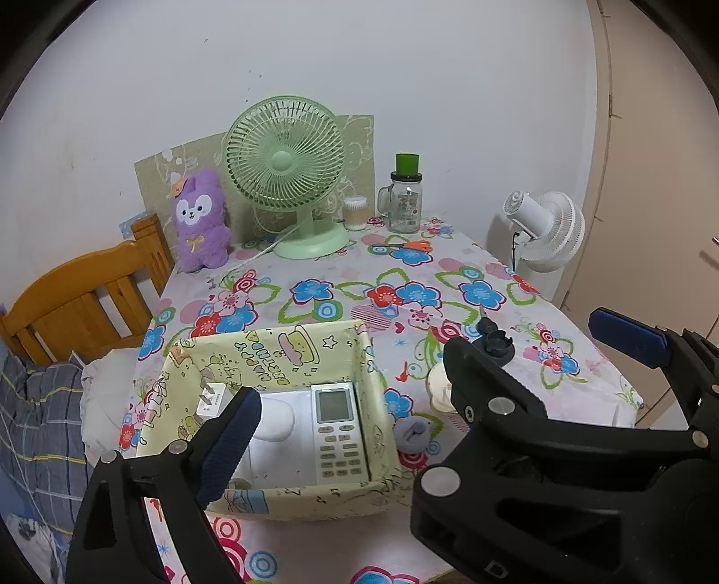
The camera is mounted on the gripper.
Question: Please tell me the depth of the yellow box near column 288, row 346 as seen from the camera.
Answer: 250 millimetres

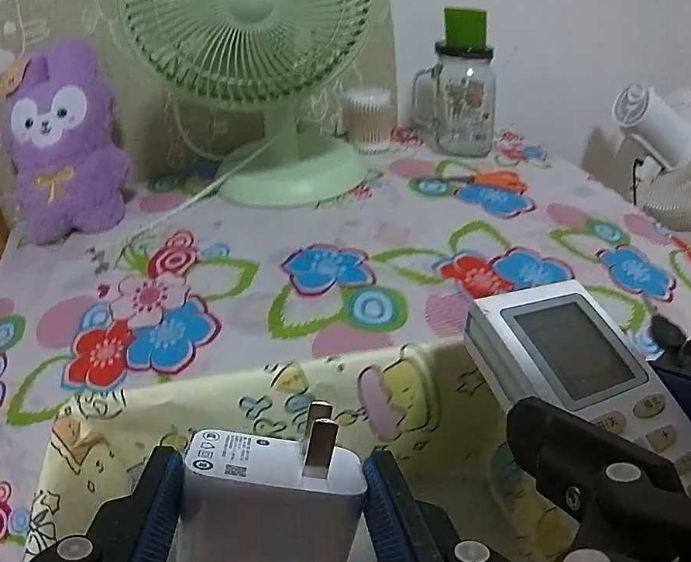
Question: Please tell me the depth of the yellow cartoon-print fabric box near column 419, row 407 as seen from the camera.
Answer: 183 millimetres

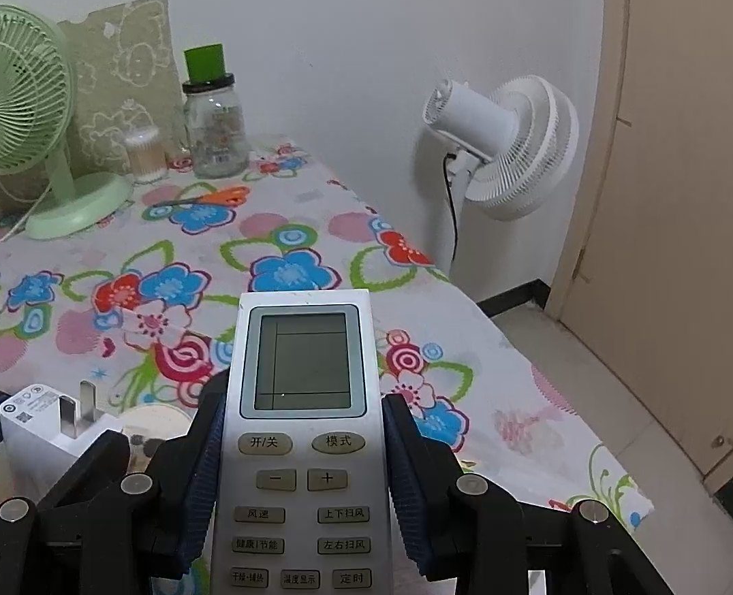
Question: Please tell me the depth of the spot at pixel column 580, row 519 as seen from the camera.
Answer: 67 millimetres

